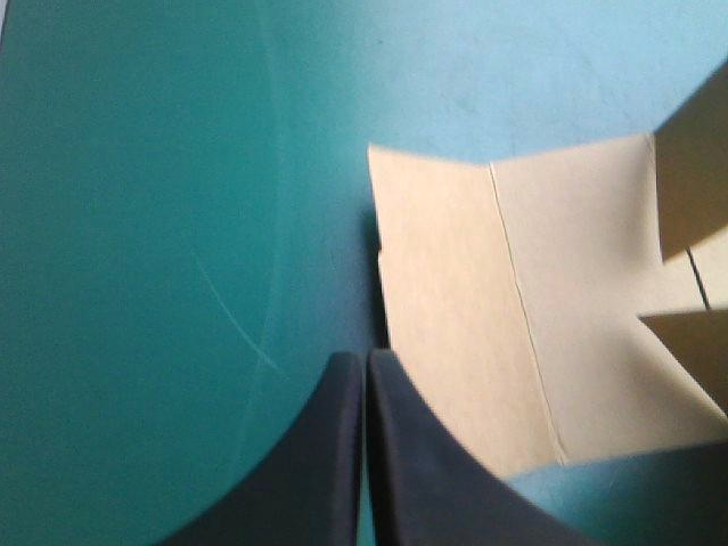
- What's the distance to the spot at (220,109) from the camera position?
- 37.6 cm.
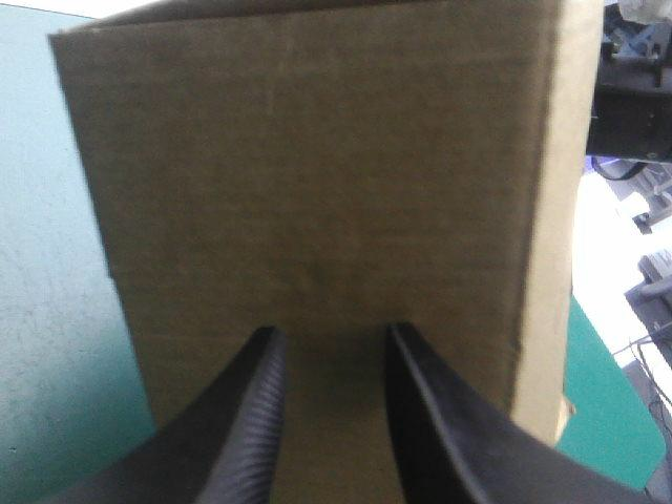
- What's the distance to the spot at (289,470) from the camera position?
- 14.9 cm.
